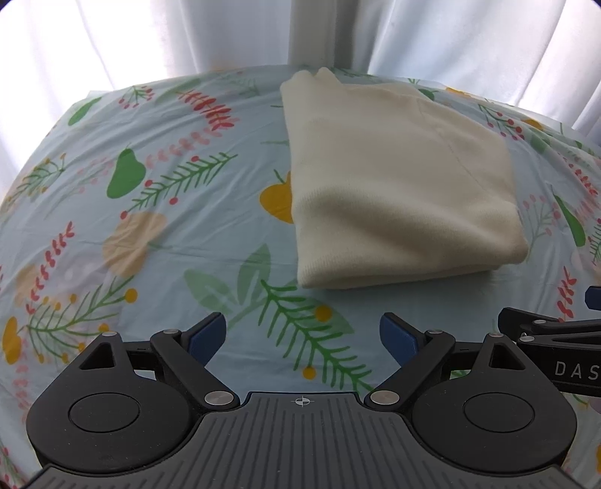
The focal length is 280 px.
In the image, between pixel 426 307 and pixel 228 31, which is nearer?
pixel 426 307

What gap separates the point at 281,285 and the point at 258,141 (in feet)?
0.58

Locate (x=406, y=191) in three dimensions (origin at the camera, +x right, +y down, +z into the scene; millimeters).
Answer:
(84, -45, 207)

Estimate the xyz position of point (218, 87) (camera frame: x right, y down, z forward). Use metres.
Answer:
(-0.123, -0.241, 0.359)

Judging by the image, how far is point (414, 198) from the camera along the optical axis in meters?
0.20

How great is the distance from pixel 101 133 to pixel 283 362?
428mm

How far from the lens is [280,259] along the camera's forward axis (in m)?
0.24

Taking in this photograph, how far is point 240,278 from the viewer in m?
0.23

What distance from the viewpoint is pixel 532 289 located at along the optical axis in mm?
213

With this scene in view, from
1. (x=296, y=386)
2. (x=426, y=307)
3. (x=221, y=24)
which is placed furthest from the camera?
(x=221, y=24)

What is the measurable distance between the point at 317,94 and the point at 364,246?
0.663 feet

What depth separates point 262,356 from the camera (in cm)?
19.9

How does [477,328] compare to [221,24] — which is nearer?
[477,328]

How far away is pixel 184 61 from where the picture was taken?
0.40m

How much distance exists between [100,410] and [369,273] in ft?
0.60

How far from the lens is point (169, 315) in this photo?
0.698ft

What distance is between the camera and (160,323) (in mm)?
209

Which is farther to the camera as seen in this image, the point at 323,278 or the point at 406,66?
the point at 406,66

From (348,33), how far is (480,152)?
30.1 cm

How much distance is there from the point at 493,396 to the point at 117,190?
36.9cm

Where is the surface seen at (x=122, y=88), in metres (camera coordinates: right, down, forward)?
(-0.345, -0.307, 0.396)

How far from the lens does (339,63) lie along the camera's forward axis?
1.348 ft

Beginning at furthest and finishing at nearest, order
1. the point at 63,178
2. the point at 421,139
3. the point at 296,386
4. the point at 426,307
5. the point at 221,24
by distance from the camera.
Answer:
the point at 221,24
the point at 63,178
the point at 421,139
the point at 426,307
the point at 296,386
